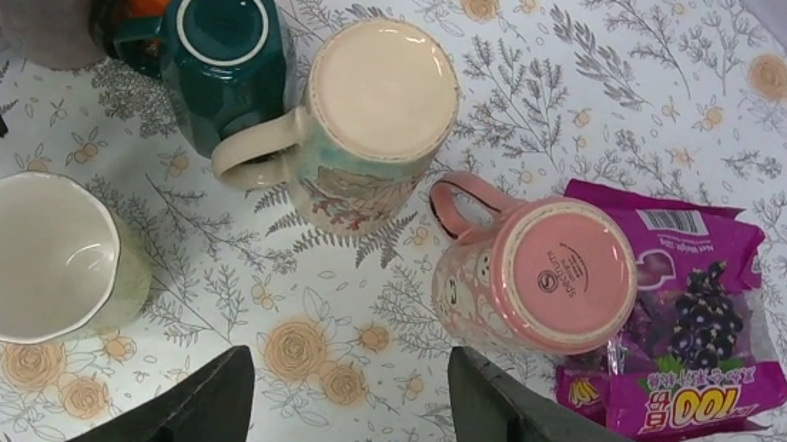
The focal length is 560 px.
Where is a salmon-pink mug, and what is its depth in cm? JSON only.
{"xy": [539, 280], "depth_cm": 29.6}
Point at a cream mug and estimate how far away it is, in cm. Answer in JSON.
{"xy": [39, 265], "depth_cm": 32.1}
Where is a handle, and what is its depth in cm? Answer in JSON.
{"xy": [277, 134], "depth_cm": 30.6}
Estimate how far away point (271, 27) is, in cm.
29.1
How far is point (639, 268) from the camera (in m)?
0.349
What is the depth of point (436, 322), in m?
0.403
